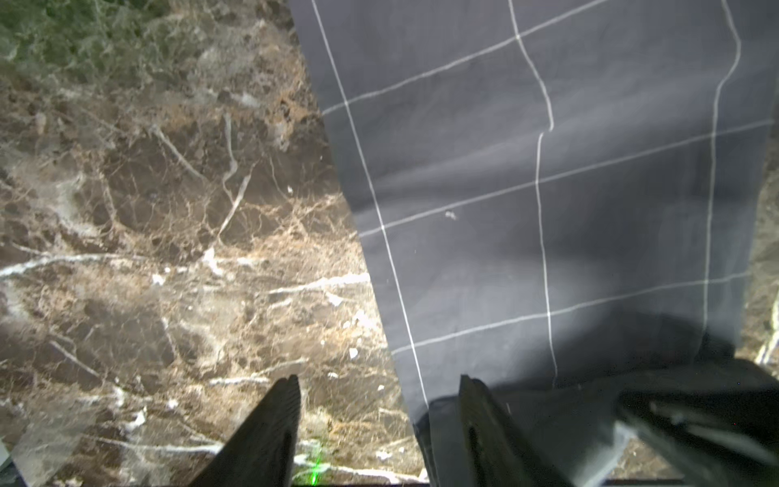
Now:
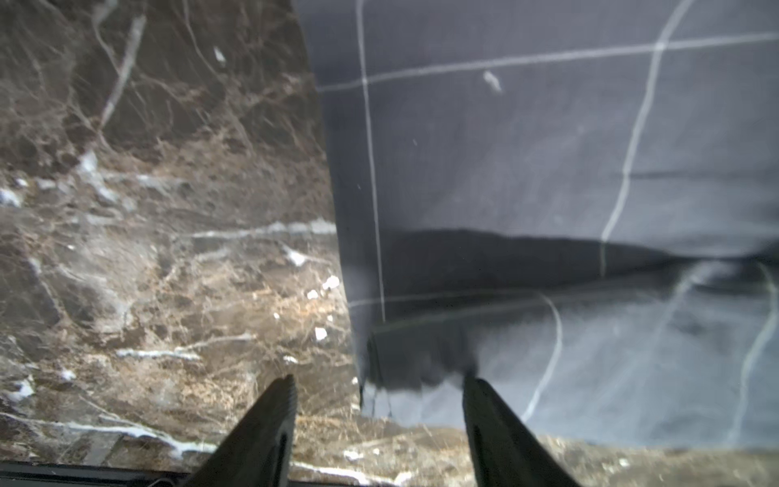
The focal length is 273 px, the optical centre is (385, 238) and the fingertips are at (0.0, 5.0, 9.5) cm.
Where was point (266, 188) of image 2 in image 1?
[316, 258]
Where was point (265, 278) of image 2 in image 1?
[314, 316]
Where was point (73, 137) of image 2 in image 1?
[202, 240]
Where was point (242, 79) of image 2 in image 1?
[302, 200]
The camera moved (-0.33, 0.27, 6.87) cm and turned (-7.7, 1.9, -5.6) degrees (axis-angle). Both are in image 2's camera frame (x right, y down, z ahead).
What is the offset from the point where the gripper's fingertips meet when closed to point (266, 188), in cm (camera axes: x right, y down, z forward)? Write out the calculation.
Same point in image 1: (316, 258)
Lens distortion: small
Without the rotation = (316, 258) rotated by (7.7, -1.9, 5.6) degrees = (306, 214)
Disparity in x = 306 - 266 = 40 px
Pixels from centre = 306 - 385 = -79 px
Depth = (focal length * move right - pixels from centre * move ahead) / disparity = (273 * (-0.33) - (-79) * 6.87) / 40 = (-90.09 - (-542.73)) / 40 = 452.64 / 40 = 11.3 cm
Right of the camera ≈ -4.9 cm
Down from the camera ≈ -1.9 cm
Offset = (right, down, depth) - fingertips = (-4.9, -1.9, 11.3) - (0.0, 5.0, 9.5) = (-4.9, -6.9, 1.8) cm
Between the fingers? no
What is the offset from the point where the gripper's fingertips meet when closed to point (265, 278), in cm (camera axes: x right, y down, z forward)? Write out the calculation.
Same point in image 1: (314, 316)
Lens distortion: small
Without the rotation = (314, 316) rotated by (7.7, -1.9, 5.6) degrees = (301, 271)
Disparity in x = 301 - 265 = 36 px
Pixels from centre = 301 - 385 = -84 px
Depth = (focal length * move right - pixels from centre * move ahead) / disparity = (273 * (-0.33) - (-84) * 6.87) / 36 = (-90.09 - (-577.08)) / 36 = 486.99 / 36 = 13.5 cm
Right of the camera = (x - centre x) * depth / focal length = (265 - 385) * 13.5 / 273 = -5.9 cm
Down from the camera = (y - centre y) * depth / focal length = (278 - 238) * 13.5 / 273 = 2.0 cm
Offset = (right, down, depth) - fingertips = (-5.9, 2.0, 13.5) - (0.0, 5.0, 9.5) = (-5.9, -3.0, 4.0) cm
Between the fingers? no
